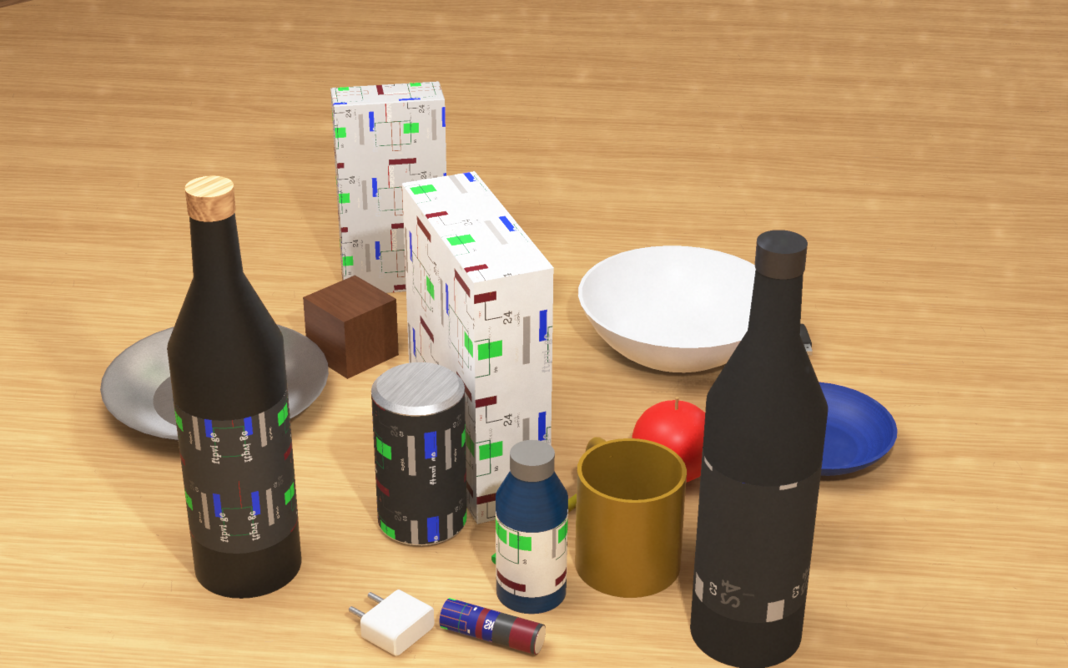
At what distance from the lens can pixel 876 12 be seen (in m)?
2.171

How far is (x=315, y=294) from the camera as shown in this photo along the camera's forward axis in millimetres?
1434

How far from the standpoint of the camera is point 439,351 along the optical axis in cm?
126.5

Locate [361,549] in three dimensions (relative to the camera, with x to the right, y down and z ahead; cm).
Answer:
(-12.5, 15.6, 123.0)

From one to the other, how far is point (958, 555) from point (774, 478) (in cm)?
25.4

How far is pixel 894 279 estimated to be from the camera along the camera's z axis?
62.07 inches

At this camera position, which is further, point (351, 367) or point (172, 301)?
point (172, 301)

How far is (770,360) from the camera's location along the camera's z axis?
102.2cm

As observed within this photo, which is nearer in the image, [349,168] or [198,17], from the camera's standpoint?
[349,168]

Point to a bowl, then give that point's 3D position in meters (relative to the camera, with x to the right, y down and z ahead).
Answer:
[670, 306], at (0.122, -0.025, 1.511)

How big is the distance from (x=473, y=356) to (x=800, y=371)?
0.256 metres

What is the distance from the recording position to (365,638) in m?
1.142

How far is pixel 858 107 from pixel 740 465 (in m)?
0.964

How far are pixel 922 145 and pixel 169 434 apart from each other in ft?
2.992

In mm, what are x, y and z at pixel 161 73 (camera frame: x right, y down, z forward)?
(-437, -305, 1984)

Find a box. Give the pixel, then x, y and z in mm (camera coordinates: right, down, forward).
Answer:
(481,320), at (-36, -9, 1166)

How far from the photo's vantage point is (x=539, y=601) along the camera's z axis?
116.5cm

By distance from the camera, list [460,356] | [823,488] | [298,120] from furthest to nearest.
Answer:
[298,120] → [823,488] → [460,356]

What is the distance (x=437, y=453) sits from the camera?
3.903 ft
